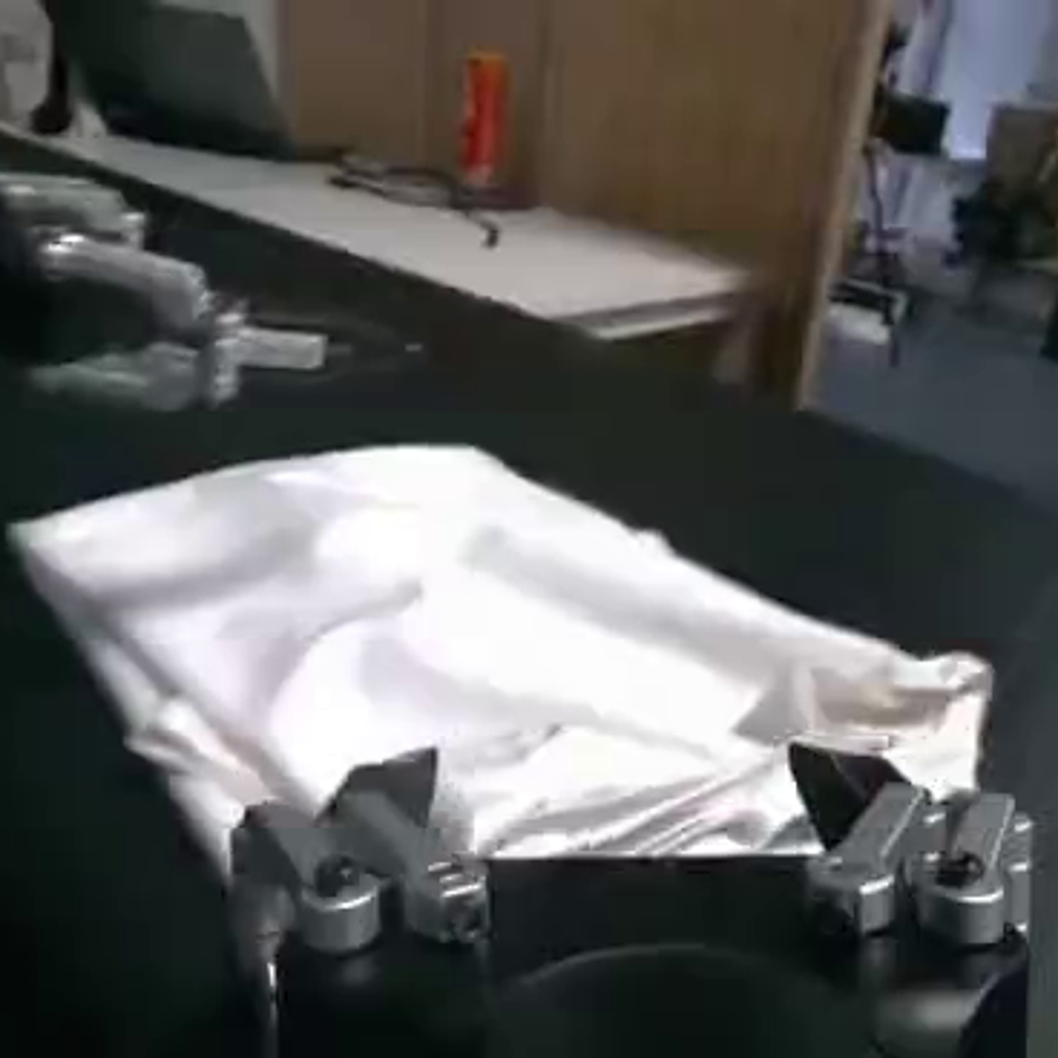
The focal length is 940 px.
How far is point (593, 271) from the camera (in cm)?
113.7
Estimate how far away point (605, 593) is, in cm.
37.5
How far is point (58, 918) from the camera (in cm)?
23.8
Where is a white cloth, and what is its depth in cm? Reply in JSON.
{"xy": [332, 610], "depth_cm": 32.3}
